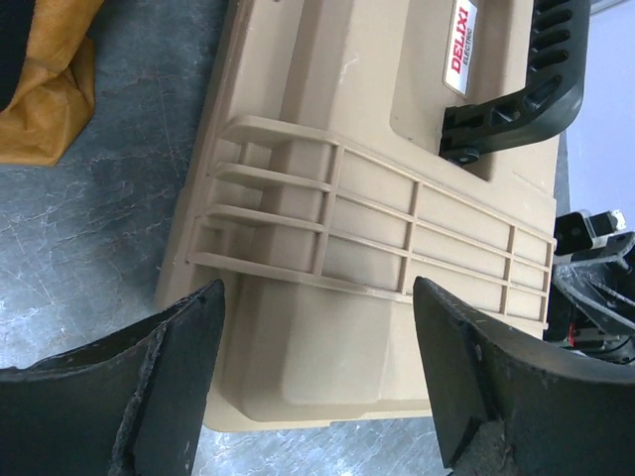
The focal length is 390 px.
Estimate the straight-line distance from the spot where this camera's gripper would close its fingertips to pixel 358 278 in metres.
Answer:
0.02

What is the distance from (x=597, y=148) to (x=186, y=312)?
0.86 m

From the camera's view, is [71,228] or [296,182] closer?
[296,182]

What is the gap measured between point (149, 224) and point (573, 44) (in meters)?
0.30

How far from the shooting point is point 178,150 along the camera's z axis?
1.078ft

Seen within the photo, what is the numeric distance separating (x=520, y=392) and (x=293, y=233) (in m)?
0.10

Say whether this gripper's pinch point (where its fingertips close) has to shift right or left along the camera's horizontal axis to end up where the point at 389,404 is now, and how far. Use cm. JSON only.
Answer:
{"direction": "right", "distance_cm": 3.2}

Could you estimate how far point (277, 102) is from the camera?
0.560ft

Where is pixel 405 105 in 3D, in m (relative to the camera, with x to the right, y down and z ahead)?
(0.045, -0.074, 0.216)

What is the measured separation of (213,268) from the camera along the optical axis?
158 mm

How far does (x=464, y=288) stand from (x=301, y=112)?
12.4 centimetres

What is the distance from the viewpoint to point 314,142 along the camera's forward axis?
6.09 inches

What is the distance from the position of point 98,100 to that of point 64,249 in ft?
0.38

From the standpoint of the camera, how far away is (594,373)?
0.199ft

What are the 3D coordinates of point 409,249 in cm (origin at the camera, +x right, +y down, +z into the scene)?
(4.0, 0.5, 18.0)

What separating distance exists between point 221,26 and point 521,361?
376 mm

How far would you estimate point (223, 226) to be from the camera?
15.7 cm

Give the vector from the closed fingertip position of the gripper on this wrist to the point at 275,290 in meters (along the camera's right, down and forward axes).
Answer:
(-0.016, 0.000, 0.000)

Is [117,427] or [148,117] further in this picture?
[148,117]

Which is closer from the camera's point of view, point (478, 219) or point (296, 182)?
point (296, 182)

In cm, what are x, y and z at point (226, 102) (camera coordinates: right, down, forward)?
(-4.0, -5.6, 16.0)

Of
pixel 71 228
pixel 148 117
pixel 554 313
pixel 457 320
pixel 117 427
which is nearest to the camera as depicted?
pixel 117 427

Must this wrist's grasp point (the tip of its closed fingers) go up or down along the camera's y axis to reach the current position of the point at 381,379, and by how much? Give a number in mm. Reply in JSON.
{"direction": "down", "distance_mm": 43}

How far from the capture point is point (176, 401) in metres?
0.10

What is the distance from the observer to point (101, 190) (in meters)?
0.30

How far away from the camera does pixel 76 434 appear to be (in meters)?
0.06

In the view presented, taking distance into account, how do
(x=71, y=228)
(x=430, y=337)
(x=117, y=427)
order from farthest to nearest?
(x=71, y=228) > (x=430, y=337) > (x=117, y=427)
